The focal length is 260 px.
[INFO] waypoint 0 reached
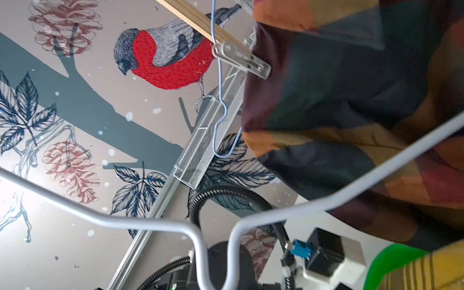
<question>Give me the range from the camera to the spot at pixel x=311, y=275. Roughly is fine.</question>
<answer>10 inches</answer>
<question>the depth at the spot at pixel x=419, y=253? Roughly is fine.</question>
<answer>15 inches</answer>
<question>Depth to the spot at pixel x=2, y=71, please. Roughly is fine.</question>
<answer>24 inches</answer>
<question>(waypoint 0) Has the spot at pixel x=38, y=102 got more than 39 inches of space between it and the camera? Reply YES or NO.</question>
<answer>NO</answer>
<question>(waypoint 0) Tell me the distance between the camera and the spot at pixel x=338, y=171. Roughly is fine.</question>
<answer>11 inches</answer>
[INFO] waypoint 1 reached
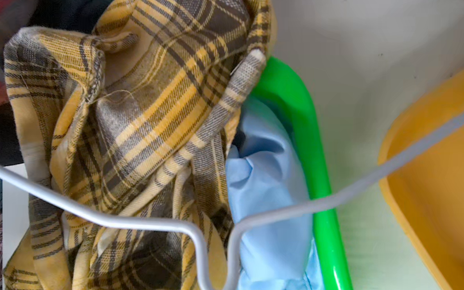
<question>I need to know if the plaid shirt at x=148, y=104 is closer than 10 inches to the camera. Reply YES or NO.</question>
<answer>YES</answer>
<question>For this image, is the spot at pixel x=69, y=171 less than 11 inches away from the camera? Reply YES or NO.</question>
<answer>YES</answer>
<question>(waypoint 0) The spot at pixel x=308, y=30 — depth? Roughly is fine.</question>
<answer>9 inches</answer>
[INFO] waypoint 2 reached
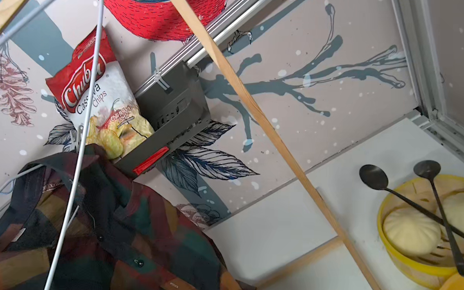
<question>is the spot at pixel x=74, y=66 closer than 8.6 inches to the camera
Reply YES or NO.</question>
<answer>NO</answer>
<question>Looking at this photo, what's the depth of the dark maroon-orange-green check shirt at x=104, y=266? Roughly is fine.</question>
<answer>17 inches</answer>
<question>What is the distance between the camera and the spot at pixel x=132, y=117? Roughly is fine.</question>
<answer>20 inches</answer>
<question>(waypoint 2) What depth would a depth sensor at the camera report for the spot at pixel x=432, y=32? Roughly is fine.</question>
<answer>22 inches</answer>
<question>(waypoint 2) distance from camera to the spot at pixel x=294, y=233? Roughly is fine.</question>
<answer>24 inches</answer>
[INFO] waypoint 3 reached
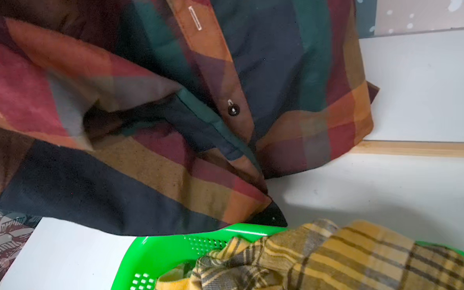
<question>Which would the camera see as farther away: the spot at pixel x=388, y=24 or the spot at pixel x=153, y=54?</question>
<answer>the spot at pixel x=388, y=24</answer>
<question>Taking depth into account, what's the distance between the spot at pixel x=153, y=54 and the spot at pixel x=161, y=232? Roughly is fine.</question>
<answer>6 inches</answer>
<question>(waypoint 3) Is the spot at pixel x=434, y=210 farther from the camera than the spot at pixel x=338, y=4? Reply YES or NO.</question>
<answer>YES</answer>
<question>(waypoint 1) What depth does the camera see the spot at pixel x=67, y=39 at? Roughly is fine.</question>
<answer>7 inches</answer>
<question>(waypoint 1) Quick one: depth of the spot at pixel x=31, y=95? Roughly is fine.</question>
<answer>8 inches</answer>
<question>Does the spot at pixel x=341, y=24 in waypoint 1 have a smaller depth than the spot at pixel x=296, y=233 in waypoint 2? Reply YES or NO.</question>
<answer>YES</answer>
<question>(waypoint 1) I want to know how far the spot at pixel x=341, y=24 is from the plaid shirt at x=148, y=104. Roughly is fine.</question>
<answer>8 inches</answer>
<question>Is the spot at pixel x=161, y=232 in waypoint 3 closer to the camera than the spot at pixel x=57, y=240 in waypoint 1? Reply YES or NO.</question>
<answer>NO</answer>
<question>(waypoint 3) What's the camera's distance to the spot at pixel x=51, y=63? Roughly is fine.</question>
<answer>6 inches</answer>
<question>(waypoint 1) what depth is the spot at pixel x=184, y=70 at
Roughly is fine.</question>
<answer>6 inches</answer>
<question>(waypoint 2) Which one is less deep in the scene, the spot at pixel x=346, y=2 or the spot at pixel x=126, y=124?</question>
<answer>the spot at pixel x=126, y=124</answer>
